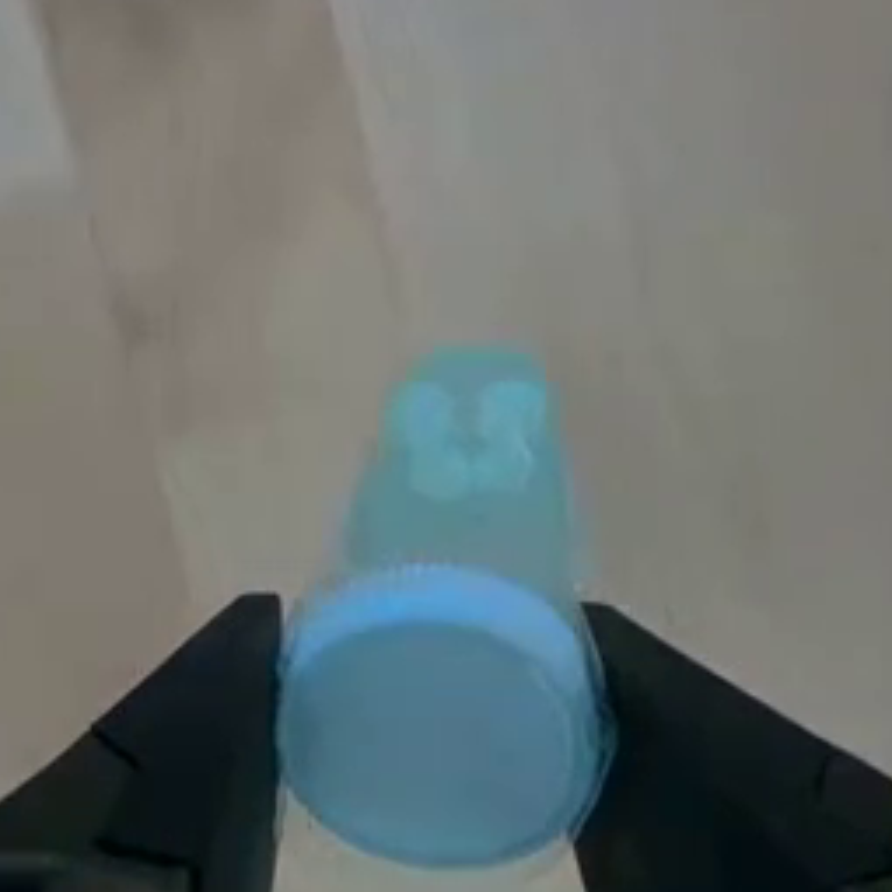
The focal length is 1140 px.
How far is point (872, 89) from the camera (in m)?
0.167
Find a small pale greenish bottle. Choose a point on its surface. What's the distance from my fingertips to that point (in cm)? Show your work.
Where the fingertips would meet: pixel (436, 660), depth ≈ 11.0 cm
Small pale greenish bottle: pixel (442, 634), depth ≈ 8.5 cm
Forward = object depth − fingertip depth = 8.5 − 11.0 = -2.5 cm
Right of the fingertips ≈ -0.2 cm
Down from the fingertips ≈ -0.6 cm
Distance = √(forward² + right² + down²) = √((-2.5)² + (-0.2)² + (-0.6)²) = 2.6 cm
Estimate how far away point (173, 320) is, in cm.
18.8
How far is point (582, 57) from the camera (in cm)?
17.3
